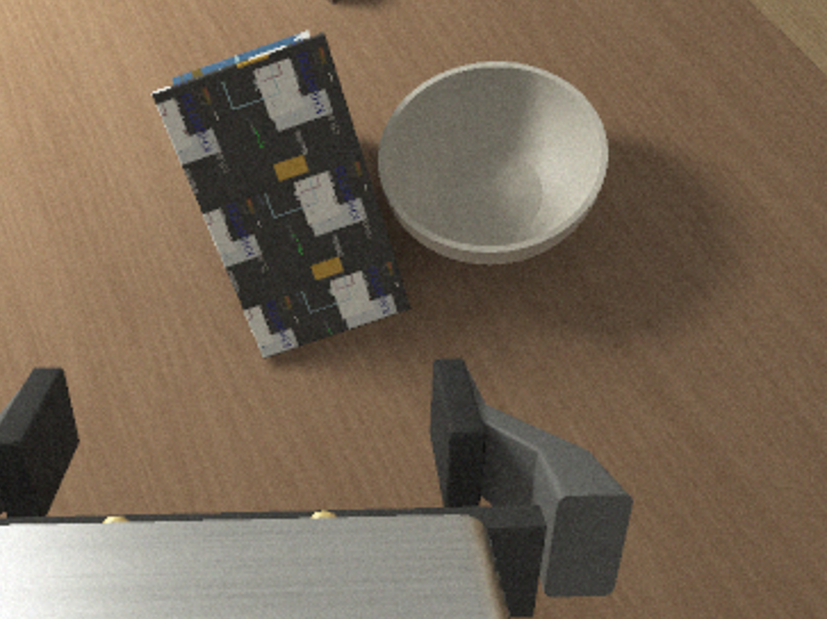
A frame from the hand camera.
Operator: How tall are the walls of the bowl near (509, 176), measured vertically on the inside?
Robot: 38 millimeters
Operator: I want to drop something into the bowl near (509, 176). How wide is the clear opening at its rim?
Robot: 101 millimeters
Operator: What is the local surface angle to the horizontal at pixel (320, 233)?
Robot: 51°
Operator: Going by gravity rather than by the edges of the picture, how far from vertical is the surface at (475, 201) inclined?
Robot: 90°
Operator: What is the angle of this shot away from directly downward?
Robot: 23°
